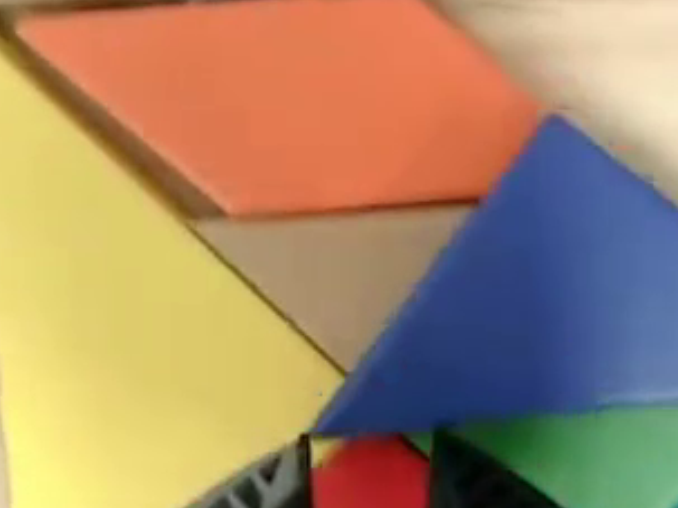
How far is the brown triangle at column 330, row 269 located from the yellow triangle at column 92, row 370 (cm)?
3.3 centimetres
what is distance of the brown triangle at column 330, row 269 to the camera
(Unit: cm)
12.5 centimetres
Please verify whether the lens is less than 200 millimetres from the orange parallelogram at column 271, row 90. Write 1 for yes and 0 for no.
1
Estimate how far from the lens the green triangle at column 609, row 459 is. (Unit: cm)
12.3 centimetres
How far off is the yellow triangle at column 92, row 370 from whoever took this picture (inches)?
5.1 inches
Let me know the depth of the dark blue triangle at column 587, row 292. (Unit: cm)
11.8 centimetres
